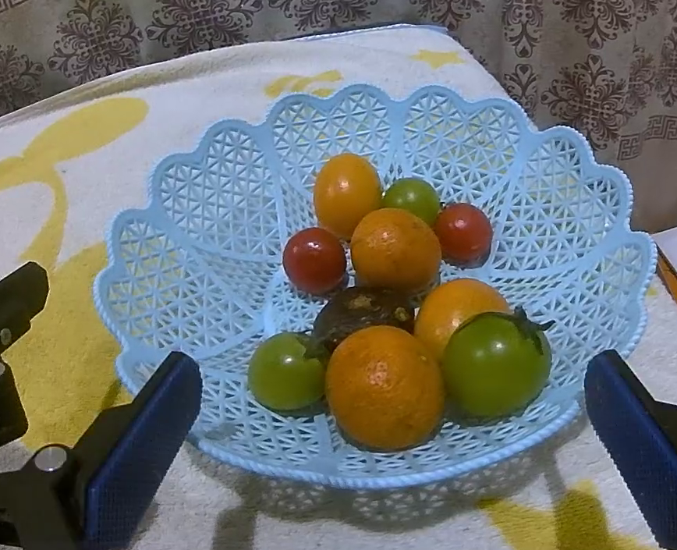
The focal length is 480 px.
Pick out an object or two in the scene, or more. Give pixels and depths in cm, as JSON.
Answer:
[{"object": "light blue basket", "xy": [207, 211], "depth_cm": 22.8}, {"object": "dark brown fruit", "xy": [364, 312], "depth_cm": 17.8}, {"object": "green tomato", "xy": [494, 363], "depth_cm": 13.1}, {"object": "big orange fruit", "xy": [385, 386], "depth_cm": 13.4}]

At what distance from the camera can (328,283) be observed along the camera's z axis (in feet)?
0.69

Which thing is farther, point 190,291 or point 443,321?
point 190,291

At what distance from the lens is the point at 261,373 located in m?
0.16

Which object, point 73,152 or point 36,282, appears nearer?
point 36,282

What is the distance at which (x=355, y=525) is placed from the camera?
0.484 feet

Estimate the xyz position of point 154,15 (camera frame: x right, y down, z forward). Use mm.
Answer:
(-235, -307, 495)

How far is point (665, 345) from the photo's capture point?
171 millimetres

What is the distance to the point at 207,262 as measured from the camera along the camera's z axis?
21.9cm

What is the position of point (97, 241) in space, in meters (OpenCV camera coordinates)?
(-0.163, -0.019, 0.294)

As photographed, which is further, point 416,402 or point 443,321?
point 443,321

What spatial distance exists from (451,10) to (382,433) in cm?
57.1

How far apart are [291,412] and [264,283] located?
0.270 ft

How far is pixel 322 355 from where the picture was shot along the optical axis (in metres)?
0.16

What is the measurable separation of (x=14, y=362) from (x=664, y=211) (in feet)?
3.37

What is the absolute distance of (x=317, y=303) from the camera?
0.711ft

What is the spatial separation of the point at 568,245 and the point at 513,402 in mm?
92

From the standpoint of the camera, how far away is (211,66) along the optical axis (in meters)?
0.45
